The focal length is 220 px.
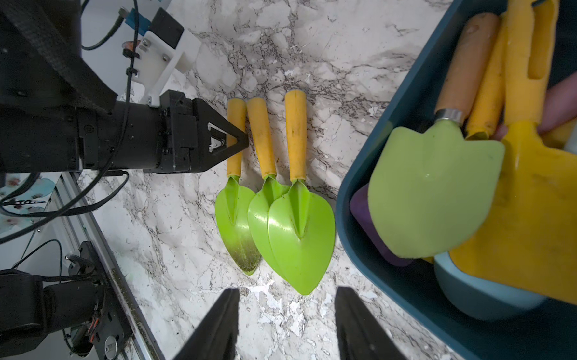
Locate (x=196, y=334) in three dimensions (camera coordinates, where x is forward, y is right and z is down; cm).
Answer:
(6.8, -2.9, 4.6)

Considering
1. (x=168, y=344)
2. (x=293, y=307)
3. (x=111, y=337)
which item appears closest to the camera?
(x=293, y=307)

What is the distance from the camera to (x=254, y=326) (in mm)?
251

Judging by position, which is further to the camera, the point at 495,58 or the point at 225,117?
the point at 225,117

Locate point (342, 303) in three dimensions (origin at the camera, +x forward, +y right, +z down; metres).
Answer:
(0.092, 0.022, 0.048)

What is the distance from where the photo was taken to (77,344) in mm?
339

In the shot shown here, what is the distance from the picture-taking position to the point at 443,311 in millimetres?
163

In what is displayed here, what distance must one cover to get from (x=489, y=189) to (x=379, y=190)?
0.062 meters

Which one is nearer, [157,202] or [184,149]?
[184,149]

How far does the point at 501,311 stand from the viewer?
0.163 meters

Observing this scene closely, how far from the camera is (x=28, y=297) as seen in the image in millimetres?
279

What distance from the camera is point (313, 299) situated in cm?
23.0

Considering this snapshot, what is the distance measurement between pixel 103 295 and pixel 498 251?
493 mm

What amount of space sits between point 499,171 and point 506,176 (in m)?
0.013

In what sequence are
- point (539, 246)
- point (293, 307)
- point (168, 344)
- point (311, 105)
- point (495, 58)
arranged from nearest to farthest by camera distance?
1. point (539, 246)
2. point (495, 58)
3. point (293, 307)
4. point (311, 105)
5. point (168, 344)

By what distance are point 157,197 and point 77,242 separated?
9.10 inches

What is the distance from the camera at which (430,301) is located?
0.167 meters

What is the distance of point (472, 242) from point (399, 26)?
214 millimetres

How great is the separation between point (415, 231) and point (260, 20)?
329 millimetres

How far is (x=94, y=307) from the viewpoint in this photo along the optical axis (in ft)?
1.110

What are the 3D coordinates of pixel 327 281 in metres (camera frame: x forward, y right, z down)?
(0.227, 0.039, 0.097)

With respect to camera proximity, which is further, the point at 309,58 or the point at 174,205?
the point at 174,205

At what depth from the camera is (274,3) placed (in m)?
0.314
